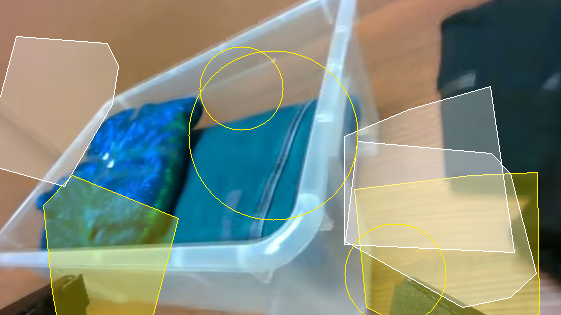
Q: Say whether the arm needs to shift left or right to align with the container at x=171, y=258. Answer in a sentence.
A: Horizontally, the container at x=171, y=258 is offset from the gripper to the left.
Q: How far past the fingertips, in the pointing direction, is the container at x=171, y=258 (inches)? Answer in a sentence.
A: To be level with the container at x=171, y=258, the gripper must still advance 2.9 inches.
